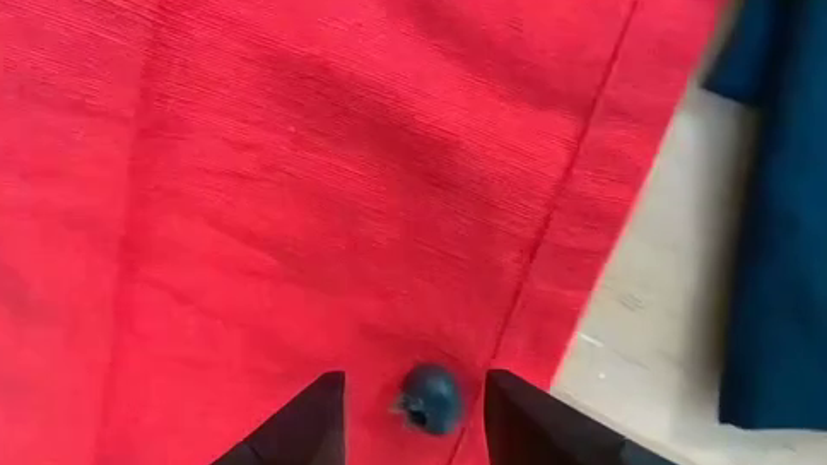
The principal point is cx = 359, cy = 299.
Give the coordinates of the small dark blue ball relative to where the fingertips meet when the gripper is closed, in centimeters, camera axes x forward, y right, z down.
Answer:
1.3, 0.3, 0.3
